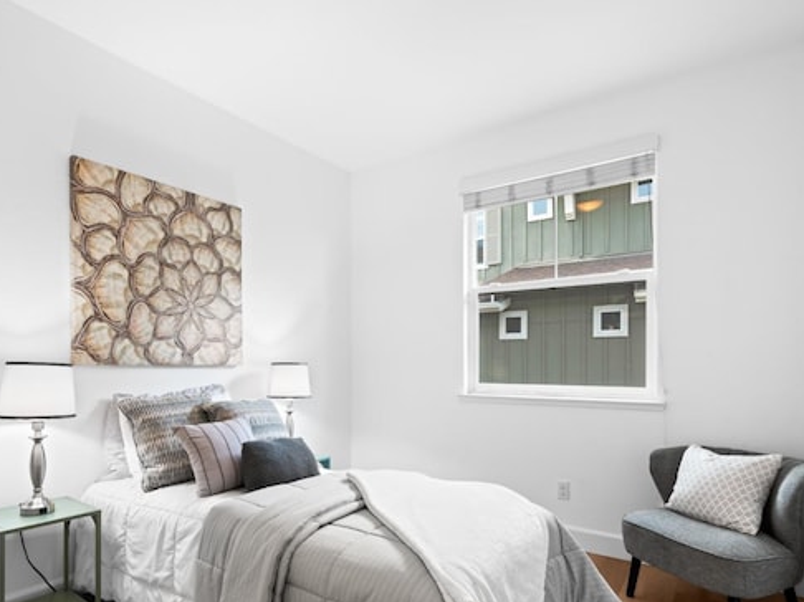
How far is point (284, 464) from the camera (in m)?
2.44
